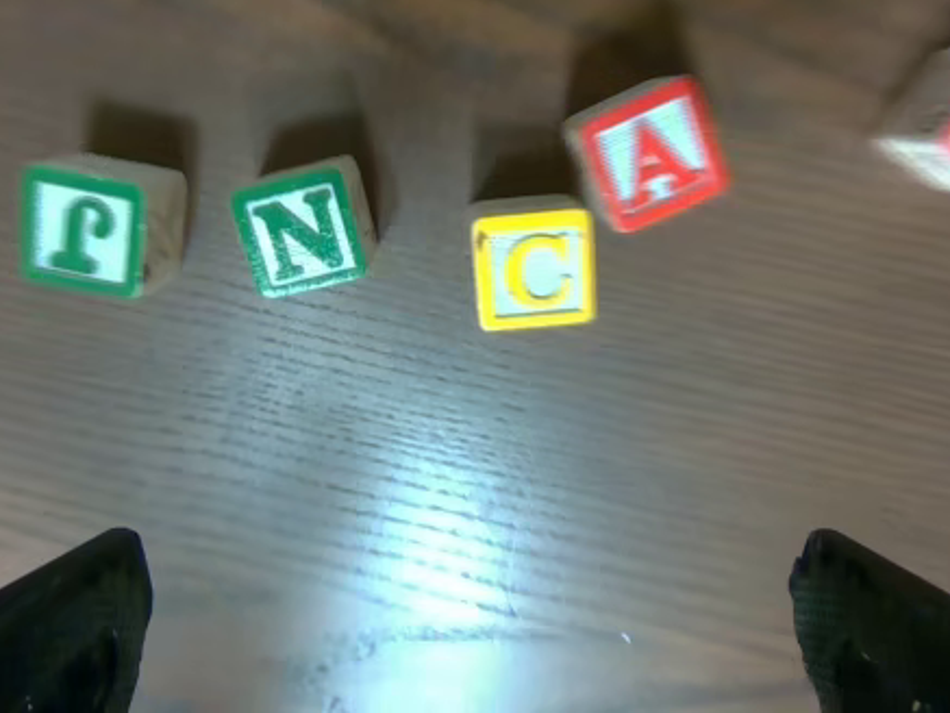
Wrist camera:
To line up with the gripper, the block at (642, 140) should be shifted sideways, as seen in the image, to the left.
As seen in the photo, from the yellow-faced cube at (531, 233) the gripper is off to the left.
